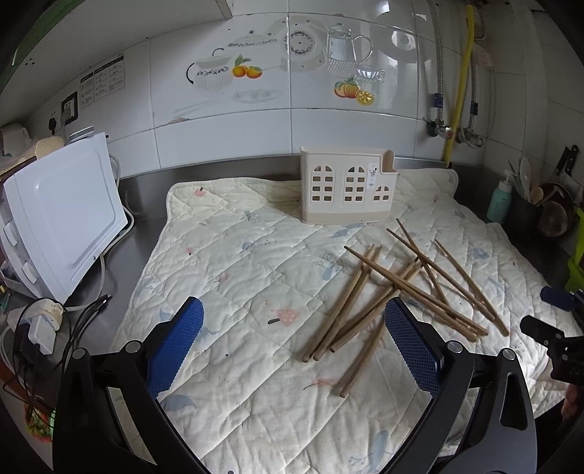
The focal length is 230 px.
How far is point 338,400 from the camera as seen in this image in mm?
164

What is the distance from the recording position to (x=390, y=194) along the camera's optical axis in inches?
16.78

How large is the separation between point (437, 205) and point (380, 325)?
0.445 metres

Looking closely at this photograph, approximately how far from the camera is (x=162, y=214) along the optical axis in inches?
20.31

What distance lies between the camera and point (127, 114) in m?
0.379

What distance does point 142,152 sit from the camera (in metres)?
0.440

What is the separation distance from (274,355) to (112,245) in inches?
17.89

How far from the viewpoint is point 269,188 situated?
1.609 feet

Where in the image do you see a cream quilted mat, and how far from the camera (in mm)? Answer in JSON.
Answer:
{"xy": [237, 255], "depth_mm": 357}

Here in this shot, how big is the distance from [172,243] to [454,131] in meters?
0.759

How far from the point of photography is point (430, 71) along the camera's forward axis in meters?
0.392

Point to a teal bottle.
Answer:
(500,200)

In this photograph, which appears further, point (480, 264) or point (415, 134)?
point (415, 134)

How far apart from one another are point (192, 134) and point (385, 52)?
506 mm

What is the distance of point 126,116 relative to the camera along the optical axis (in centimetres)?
38.0

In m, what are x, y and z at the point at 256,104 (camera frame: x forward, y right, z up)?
(0.429, -0.084, 0.289)

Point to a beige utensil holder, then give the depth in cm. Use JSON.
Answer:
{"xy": [346, 186], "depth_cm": 40.2}

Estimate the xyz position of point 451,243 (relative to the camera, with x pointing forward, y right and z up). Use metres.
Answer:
(0.370, 0.314, -0.014)

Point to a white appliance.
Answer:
[62, 218]

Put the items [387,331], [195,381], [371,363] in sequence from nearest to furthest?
[195,381]
[371,363]
[387,331]

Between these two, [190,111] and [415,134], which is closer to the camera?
[190,111]
